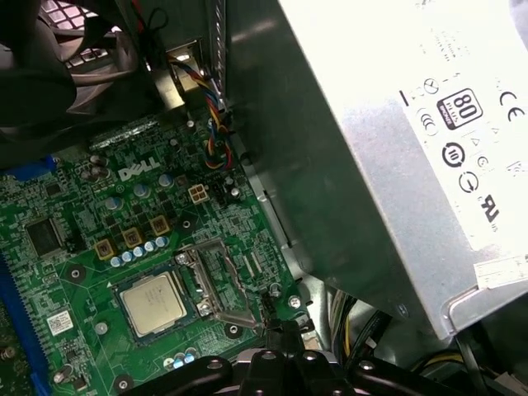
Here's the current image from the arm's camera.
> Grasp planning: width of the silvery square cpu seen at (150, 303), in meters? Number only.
0.033
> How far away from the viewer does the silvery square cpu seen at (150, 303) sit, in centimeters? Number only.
20.2
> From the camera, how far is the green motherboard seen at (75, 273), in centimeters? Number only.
20.4
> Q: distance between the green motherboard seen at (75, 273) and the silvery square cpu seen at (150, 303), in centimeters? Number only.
5.2
